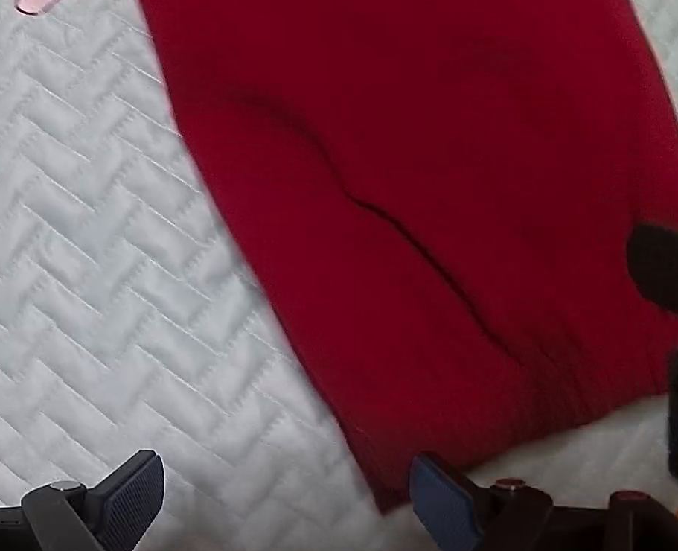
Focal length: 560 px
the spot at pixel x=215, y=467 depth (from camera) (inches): 7.1
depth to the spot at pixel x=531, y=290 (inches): 7.6
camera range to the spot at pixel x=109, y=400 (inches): 7.1
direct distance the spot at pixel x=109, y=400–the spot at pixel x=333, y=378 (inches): 3.1
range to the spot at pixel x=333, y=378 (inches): 7.3
